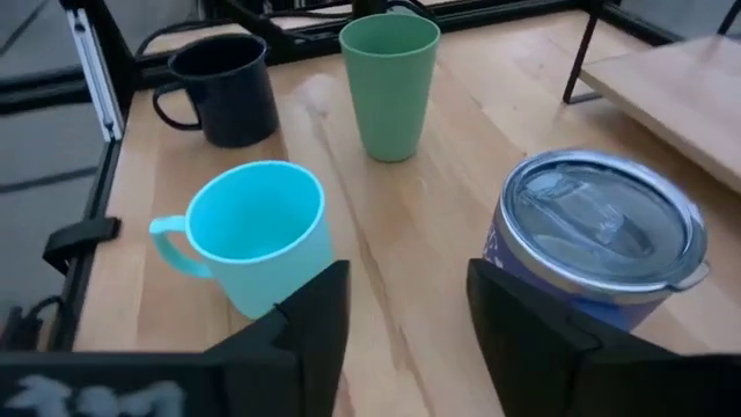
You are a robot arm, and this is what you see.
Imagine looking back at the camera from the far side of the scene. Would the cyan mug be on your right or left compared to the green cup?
right
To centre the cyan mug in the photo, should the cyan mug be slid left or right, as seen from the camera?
right
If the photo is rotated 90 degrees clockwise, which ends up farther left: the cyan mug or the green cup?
the cyan mug
